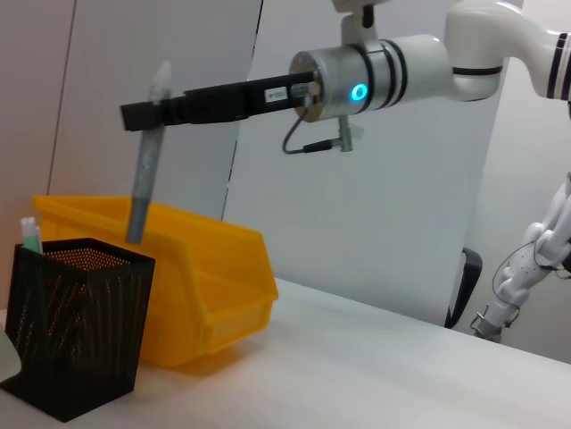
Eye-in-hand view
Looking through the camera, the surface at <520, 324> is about 101.0 inches away.
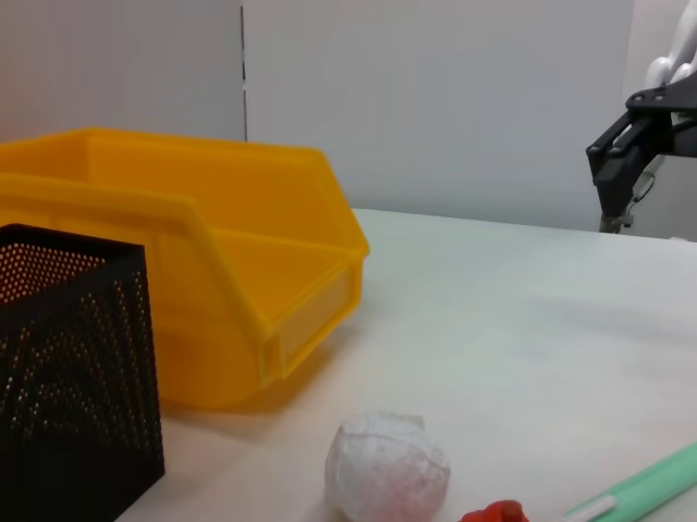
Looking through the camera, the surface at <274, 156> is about 16.7 inches away.
